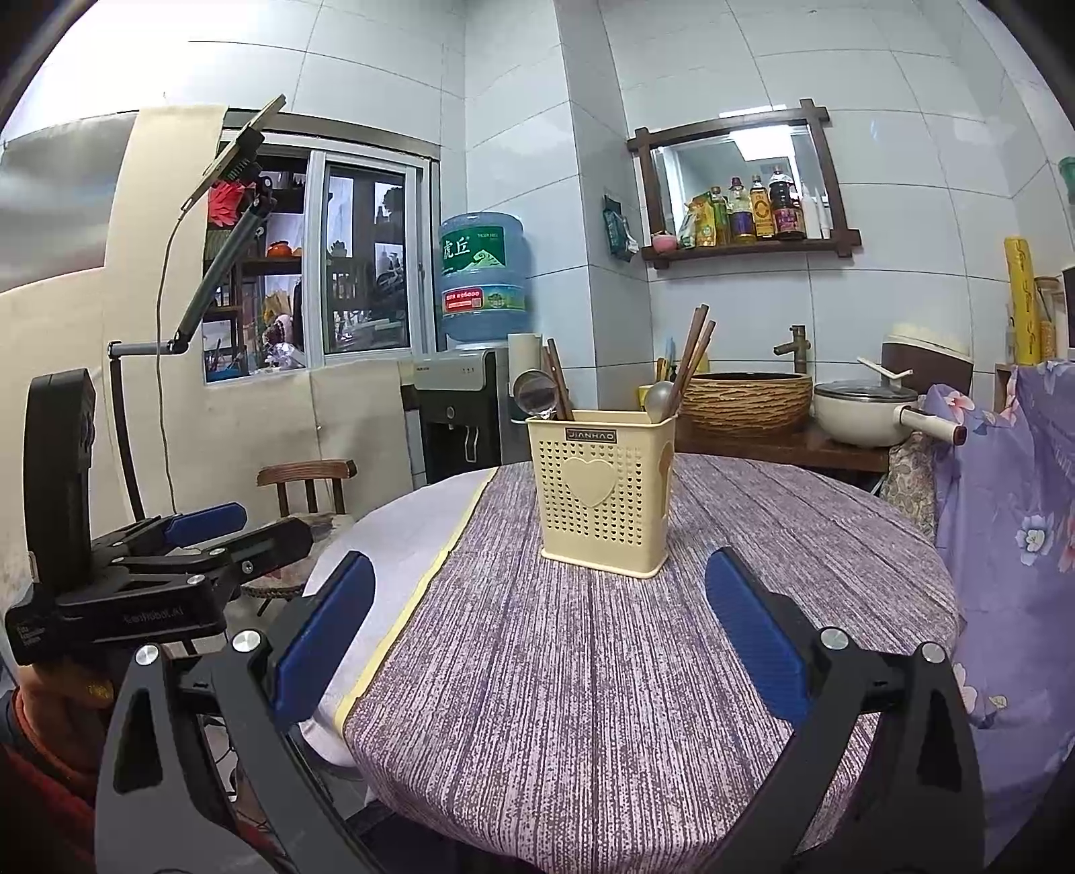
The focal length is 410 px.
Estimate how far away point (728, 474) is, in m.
0.668
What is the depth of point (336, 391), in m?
1.061
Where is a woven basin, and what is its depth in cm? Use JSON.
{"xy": [718, 402], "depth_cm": 92.6}
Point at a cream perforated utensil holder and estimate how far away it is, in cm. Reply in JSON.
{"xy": [603, 468], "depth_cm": 38.0}
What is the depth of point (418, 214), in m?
1.231
